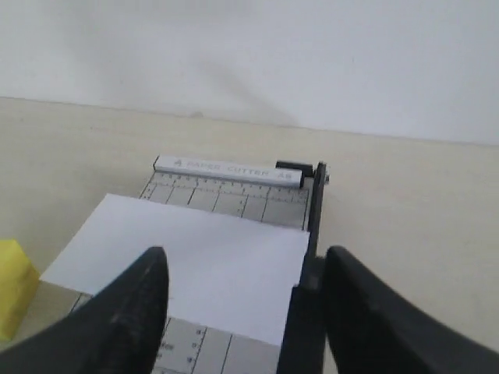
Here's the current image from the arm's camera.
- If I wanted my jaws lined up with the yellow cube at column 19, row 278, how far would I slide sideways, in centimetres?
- Left: 19.9 centimetres
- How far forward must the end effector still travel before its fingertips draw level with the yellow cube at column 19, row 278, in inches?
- Approximately 7.4 inches
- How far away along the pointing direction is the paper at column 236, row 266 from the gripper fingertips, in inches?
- Approximately 7.1 inches
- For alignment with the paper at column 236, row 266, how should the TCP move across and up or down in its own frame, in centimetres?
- Left: 0.7 centimetres; down: 12.2 centimetres
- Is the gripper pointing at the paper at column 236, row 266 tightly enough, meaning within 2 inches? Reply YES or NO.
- NO
